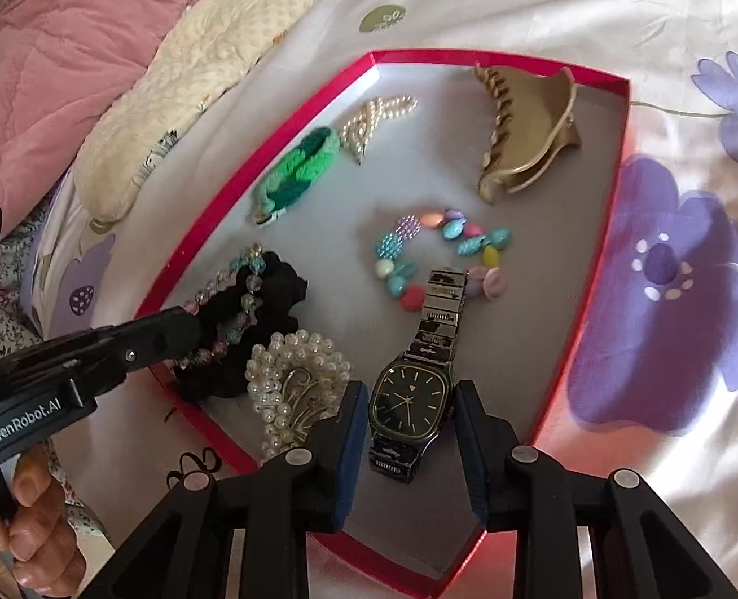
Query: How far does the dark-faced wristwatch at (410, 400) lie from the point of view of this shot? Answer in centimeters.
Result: 12.3 centimetres
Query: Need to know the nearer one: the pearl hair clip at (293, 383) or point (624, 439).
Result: point (624, 439)
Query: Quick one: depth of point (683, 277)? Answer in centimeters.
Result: 11.5 centimetres
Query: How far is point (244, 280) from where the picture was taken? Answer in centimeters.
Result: 17.4 centimetres
